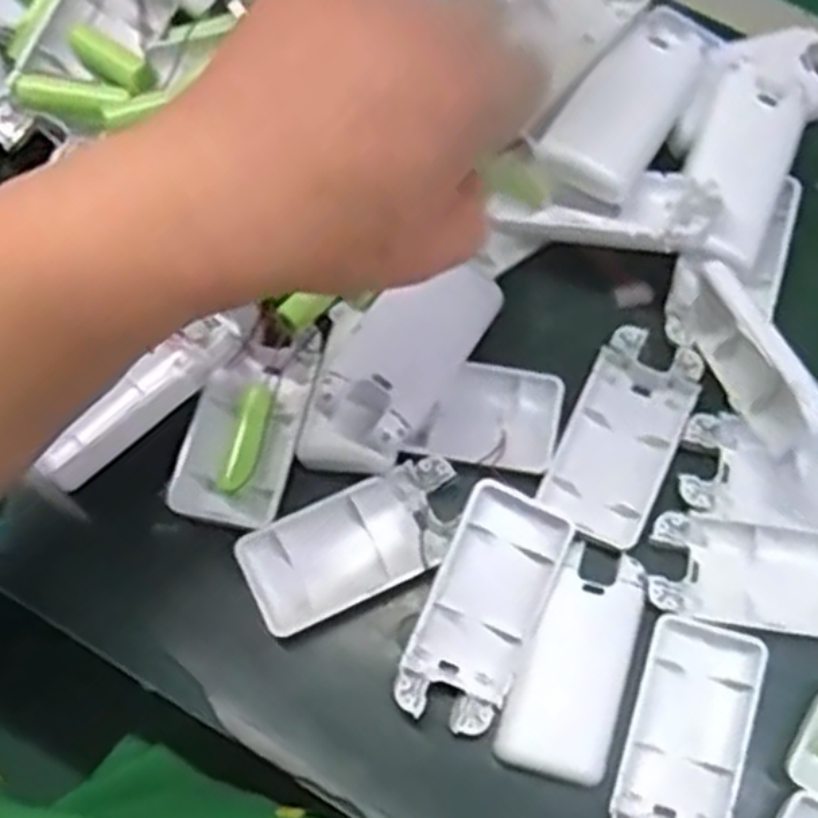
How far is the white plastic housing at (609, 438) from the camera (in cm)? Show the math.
Edge pixels: (682, 349), (596, 542)
True span ~ 9.1 cm
Span in pixels = sqrt((682 - 596)**2 + (542 - 349)**2) = 211 px
Focal length ~ 970 px
Distance from the camera = focal length * true span / span in pixels = 970 * 9.1 / 211 = 41.8 cm
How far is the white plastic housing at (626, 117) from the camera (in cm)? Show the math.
Edge pixels: (688, 18), (569, 187)
True span ~ 9.0 cm
Span in pixels = sqrt((688 - 569)**2 + (187 - 18)**2) = 207 px
Distance from the camera = focal length * true span / span in pixels = 970 * 9.0 / 207 = 42.2 cm
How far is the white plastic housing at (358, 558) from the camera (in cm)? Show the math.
Edge pixels: (242, 573), (455, 473)
True span ~ 9.8 cm
Span in pixels = sqrt((455 - 242)**2 + (573 - 473)**2) = 235 px
Distance from the camera = focal length * true span / span in pixels = 970 * 9.8 / 235 = 40.5 cm
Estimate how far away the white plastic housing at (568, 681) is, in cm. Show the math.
Edge pixels: (582, 547), (526, 770)
True span ~ 9.2 cm
Span in pixels = sqrt((582 - 526)**2 + (770 - 547)**2) = 230 px
Distance from the camera = focal length * true span / span in pixels = 970 * 9.2 / 230 = 38.8 cm
